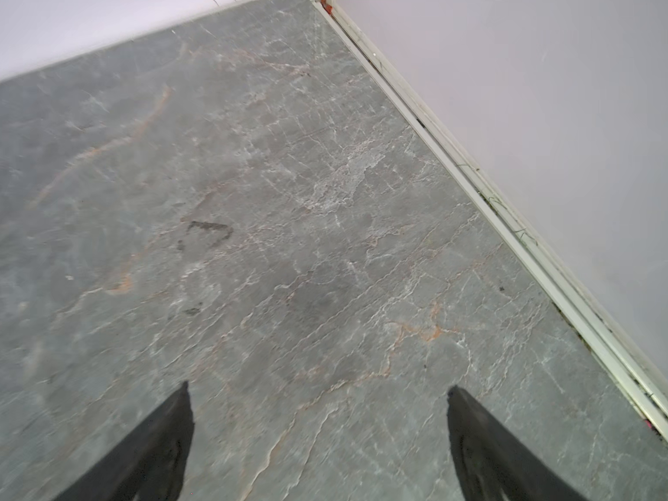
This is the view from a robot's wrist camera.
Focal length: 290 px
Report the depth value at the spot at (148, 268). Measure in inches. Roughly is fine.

10 in.

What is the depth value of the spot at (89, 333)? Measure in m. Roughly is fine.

0.22 m.

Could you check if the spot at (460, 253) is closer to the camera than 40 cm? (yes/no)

Yes.

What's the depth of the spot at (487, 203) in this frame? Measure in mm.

278 mm.

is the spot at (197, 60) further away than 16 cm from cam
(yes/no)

Yes.

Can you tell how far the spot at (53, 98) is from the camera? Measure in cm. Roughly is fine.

31 cm.

